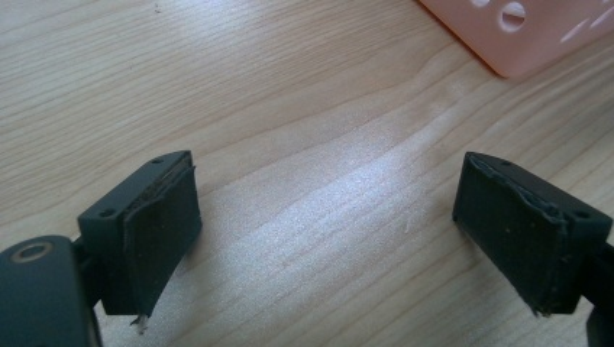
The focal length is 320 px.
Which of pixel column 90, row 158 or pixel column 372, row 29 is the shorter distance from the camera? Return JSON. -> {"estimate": "pixel column 90, row 158"}
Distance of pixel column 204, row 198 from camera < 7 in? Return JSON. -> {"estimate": true}
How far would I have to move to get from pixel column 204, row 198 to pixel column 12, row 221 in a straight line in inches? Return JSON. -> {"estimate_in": 2.4}
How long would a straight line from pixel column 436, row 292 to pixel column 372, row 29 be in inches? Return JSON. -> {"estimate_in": 4.3}
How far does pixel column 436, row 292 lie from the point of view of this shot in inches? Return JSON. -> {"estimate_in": 3.8}
